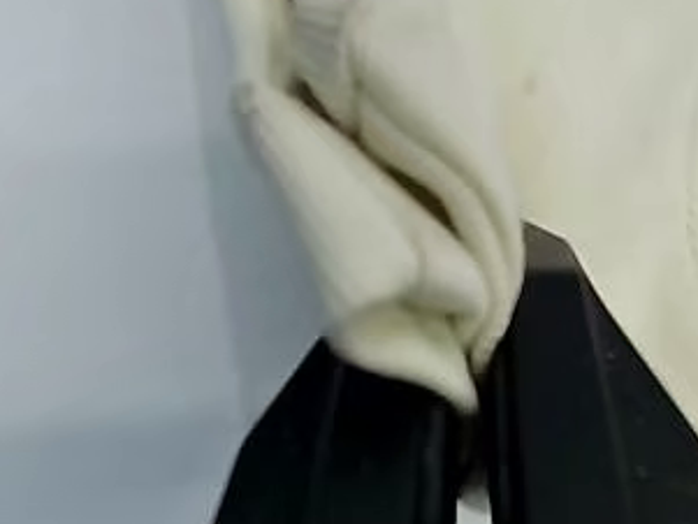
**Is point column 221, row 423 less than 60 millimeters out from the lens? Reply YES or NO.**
NO

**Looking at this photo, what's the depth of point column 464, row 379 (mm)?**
approximately 65 millimeters

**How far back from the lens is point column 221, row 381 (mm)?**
approximately 116 millimeters

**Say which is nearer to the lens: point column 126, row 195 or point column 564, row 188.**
point column 564, row 188

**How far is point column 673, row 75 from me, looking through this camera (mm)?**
approximately 111 millimeters

